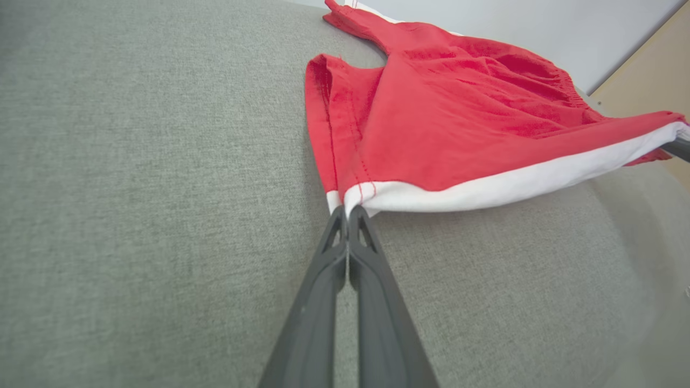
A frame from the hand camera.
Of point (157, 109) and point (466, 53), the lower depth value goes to point (157, 109).
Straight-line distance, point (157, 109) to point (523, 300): 23 centimetres.
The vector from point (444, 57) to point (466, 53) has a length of 4 centimetres.
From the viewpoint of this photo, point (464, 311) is 14 centimetres away.
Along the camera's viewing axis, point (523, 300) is 15 centimetres out.
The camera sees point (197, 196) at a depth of 12 centimetres.
